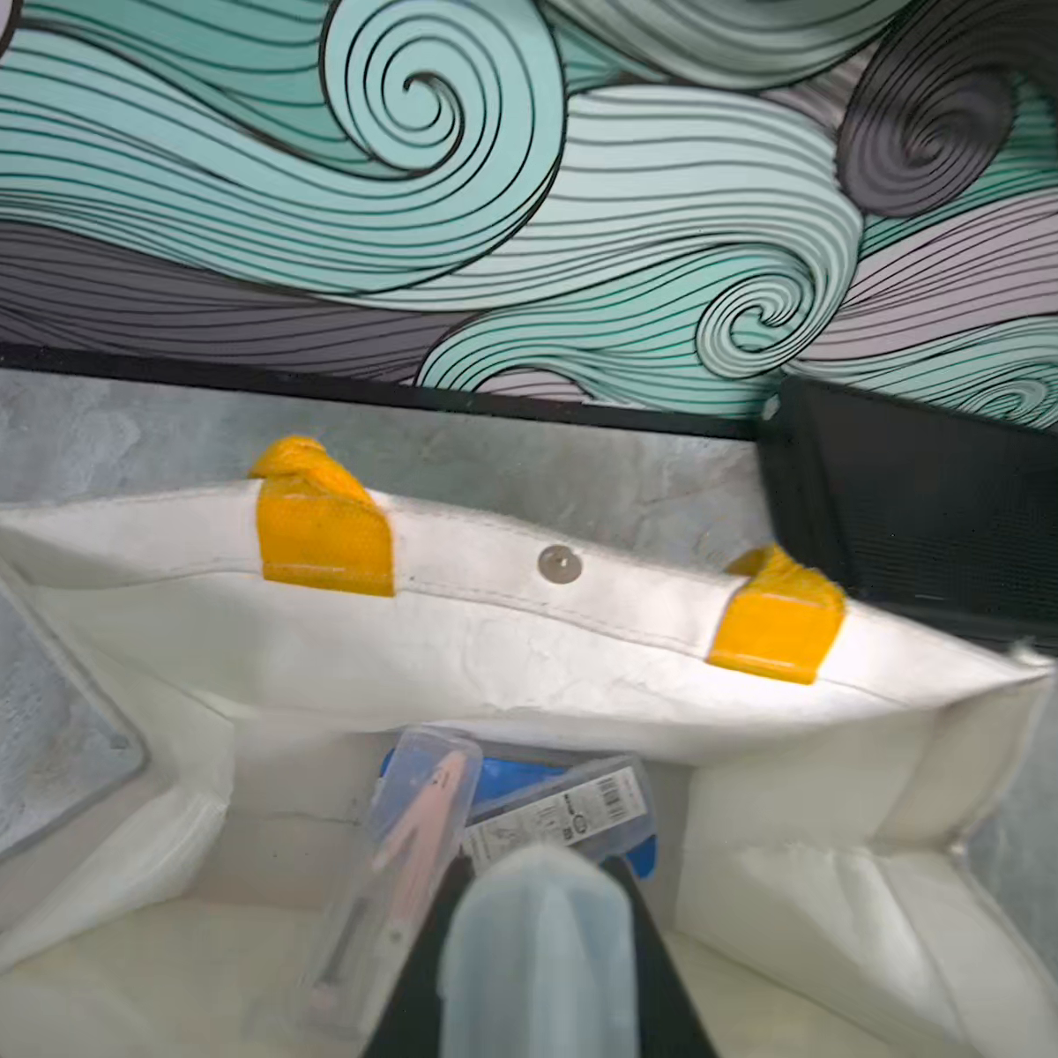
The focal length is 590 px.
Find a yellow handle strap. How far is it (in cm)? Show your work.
Location: (322, 526)
Endpoints: (311, 438), (331, 589)
Span in the image = √((331 − 311)² + (589 − 438)²) = 152 px
True span ≈ 4.4 cm
Depth = focal length × true span ÷ span in the image = 590 × 4.4 ÷ 152 = 17.1 cm
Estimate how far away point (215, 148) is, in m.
0.337
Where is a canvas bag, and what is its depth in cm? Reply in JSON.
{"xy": [286, 611], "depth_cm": 18.7}
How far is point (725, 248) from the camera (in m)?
0.427
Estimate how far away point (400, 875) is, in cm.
26.1
